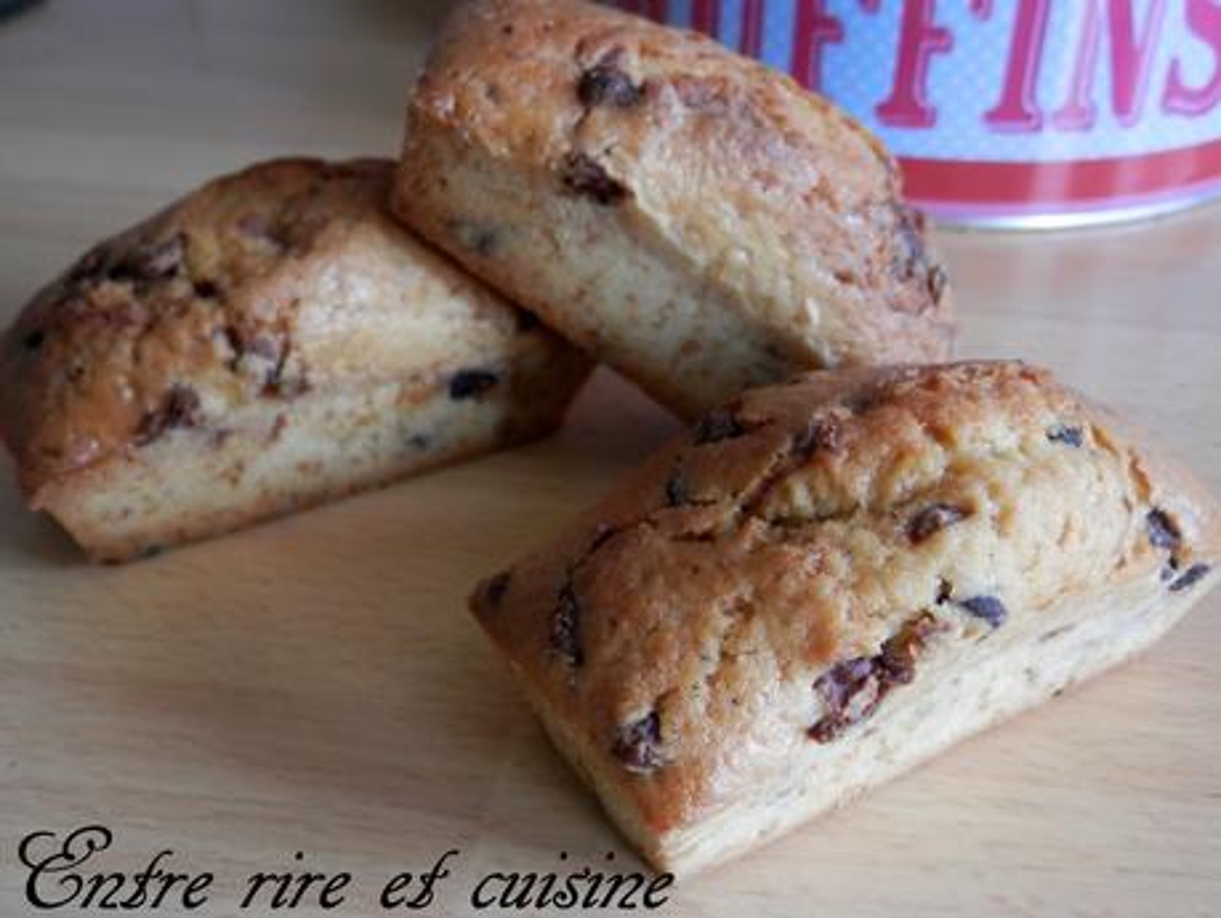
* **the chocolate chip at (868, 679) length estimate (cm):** 1.7
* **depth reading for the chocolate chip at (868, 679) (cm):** 20.6
